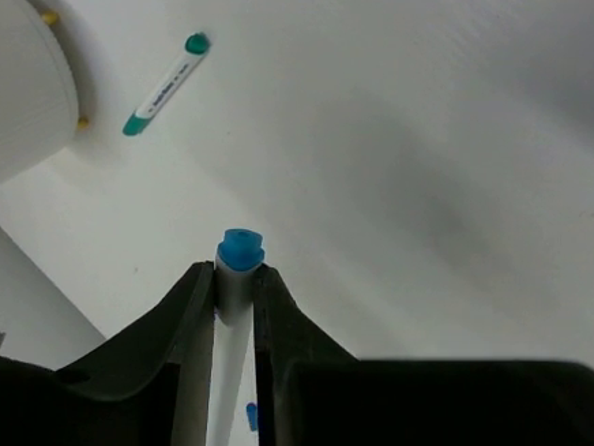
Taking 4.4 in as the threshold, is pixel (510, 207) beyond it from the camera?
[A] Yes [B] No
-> [A]
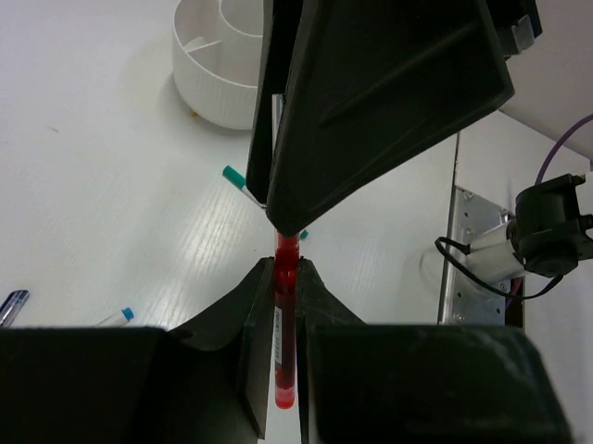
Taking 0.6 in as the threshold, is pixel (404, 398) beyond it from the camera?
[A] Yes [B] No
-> [A]
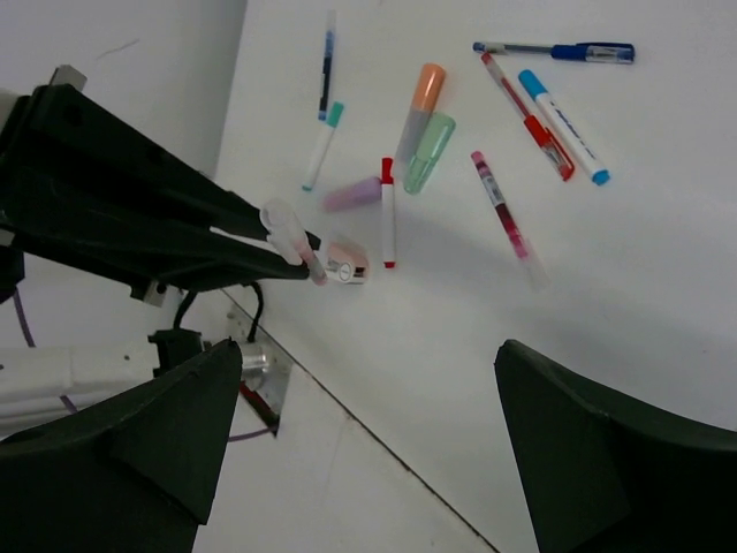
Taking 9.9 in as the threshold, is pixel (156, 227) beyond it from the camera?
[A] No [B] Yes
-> [A]
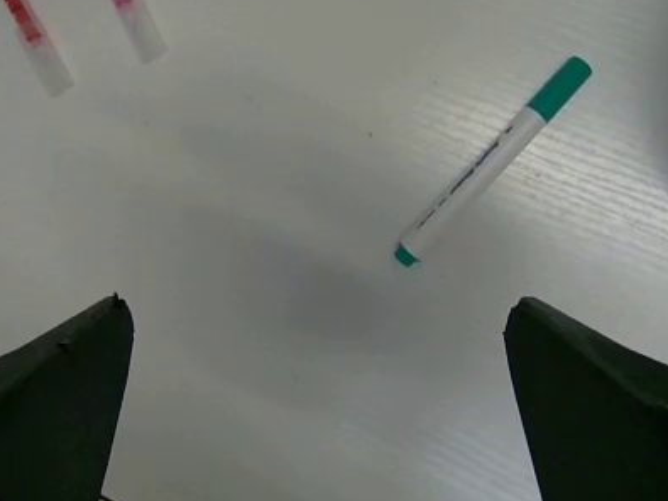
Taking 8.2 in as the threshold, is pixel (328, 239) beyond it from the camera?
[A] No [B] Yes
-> [B]
